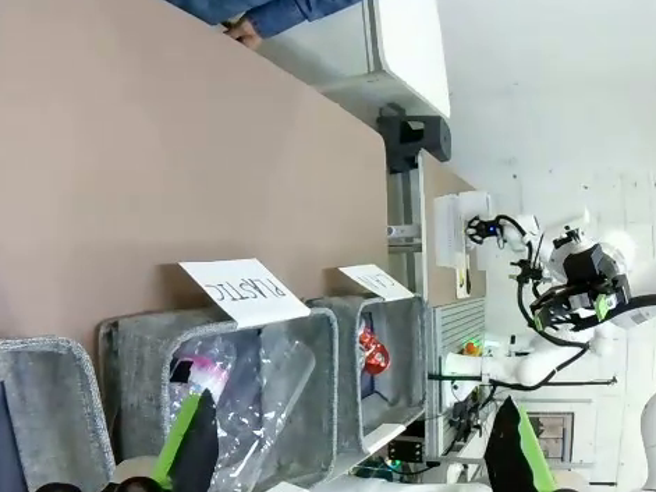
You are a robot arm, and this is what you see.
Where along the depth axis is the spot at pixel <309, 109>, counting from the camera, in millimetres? It's roughly 797 mm from the lens.
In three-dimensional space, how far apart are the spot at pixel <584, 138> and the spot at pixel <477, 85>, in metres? About 0.868 m apart.
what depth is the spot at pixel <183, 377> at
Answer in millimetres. Close to 469 mm.
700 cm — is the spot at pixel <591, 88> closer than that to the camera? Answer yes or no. yes
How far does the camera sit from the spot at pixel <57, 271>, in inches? Its depth is about 15.5 in.
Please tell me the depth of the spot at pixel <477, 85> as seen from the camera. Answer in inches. The camera is 136.6 in from the spot at pixel <477, 85>.
